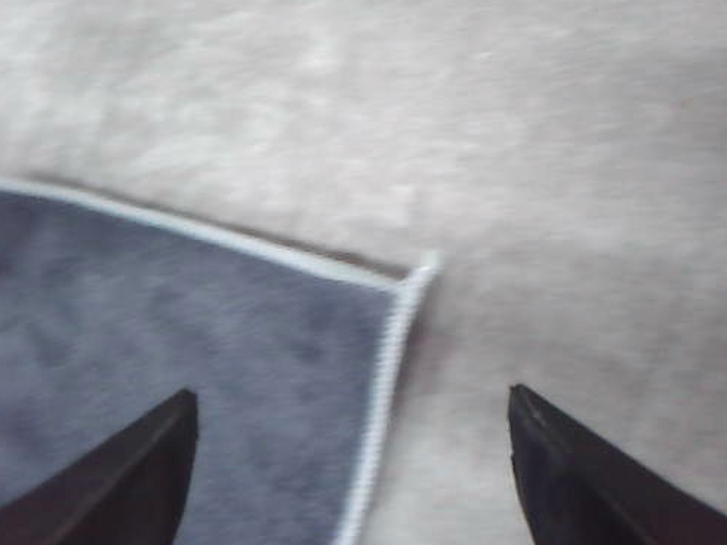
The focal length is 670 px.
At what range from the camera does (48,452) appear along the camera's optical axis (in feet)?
0.918

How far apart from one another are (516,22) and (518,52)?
0.041 feet

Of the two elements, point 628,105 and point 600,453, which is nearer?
point 600,453

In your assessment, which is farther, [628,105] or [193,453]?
[628,105]

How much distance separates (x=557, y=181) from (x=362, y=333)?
81 millimetres

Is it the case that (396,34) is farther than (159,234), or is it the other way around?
(159,234)

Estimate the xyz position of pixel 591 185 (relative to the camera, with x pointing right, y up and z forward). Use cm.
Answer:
(7.0, 2.7, 20.7)

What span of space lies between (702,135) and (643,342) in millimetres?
64

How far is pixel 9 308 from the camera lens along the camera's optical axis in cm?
31.6

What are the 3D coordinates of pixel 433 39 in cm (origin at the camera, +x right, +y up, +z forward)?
(2.6, 8.8, 25.2)

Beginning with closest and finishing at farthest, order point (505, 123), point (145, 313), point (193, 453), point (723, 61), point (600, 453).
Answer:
point (600, 453)
point (193, 453)
point (723, 61)
point (505, 123)
point (145, 313)

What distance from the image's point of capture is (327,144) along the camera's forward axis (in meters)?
0.260

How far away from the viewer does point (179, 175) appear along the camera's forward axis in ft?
0.966

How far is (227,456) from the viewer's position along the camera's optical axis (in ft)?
0.784

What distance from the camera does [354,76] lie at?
0.264m

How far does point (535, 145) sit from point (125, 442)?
16.4 cm

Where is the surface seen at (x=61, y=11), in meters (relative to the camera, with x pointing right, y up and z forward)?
(-0.175, 0.151, 0.381)

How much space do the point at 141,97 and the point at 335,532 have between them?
0.736ft

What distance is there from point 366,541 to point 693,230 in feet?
0.433

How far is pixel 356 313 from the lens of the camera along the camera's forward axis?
0.231m

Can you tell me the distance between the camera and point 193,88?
308 mm

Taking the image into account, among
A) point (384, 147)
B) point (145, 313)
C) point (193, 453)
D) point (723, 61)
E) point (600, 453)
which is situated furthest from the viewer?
point (145, 313)

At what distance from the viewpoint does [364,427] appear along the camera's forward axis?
0.218 m
